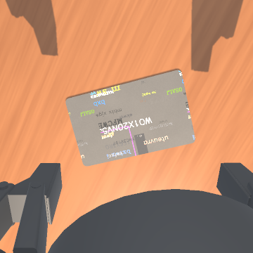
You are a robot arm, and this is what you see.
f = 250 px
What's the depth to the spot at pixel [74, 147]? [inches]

7.6in

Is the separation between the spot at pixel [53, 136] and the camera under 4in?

nope

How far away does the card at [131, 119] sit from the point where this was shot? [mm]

188mm

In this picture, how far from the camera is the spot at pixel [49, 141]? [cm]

19.3cm

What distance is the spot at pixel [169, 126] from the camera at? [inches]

7.4in

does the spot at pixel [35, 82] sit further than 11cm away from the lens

yep

